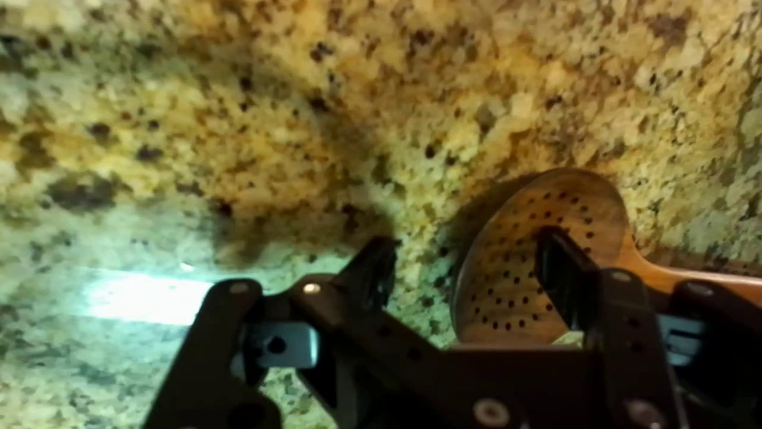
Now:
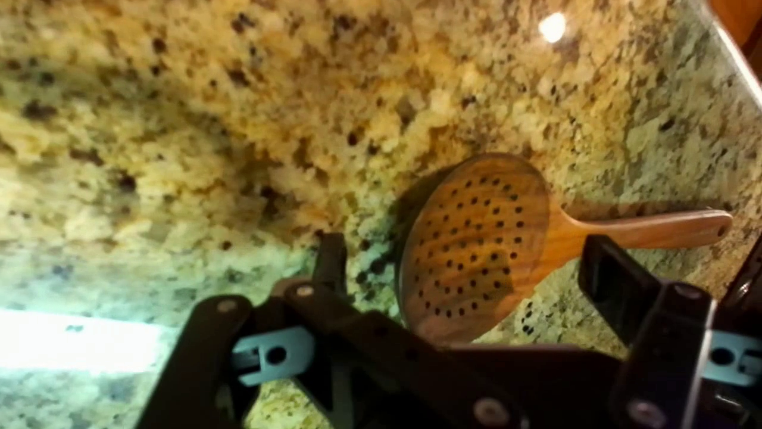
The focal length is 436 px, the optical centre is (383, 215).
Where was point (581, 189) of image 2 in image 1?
[682, 182]
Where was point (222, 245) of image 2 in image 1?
[309, 259]
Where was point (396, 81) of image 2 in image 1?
[475, 90]
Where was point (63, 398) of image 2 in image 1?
hidden
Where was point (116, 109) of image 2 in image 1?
[212, 145]
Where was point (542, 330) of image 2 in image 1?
hidden
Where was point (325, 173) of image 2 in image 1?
[403, 187]
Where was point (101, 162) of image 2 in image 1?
[202, 193]
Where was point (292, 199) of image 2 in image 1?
[371, 214]
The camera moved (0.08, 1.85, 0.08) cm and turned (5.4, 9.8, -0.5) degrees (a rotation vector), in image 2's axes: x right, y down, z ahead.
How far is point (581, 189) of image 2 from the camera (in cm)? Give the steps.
Match in image 1: (682, 182)
Lens distortion: small
Without the rotation = (682, 182) rotated by (-5.4, -9.8, 0.5) degrees = (583, 226)
Parallax in y = 226 - 189 = 37 px
Pixels from centre = 226 - 215 = 11 px
Depth = (focal length * move down - pixels from centre * move ahead) / parallax = (436 * 1.85 - 11 * 0.08) / 37 = (806.6 - 0.88) / 37 = 805.72 / 37 = 21.8 cm
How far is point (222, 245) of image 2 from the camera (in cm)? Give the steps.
Match in image 1: (309, 259)
Lens distortion: small
Without the rotation = (309, 259) rotated by (-5.4, -9.8, 0.5) degrees = (227, 303)
Parallax in y = 303 - 245 = 58 px
Pixels from centre = 303 - 215 = 88 px
Depth = (focal length * move down - pixels from centre * move ahead) / parallax = (436 * 1.85 - 88 * 0.08) / 58 = (806.6 - 7.04) / 58 = 799.56 / 58 = 13.8 cm
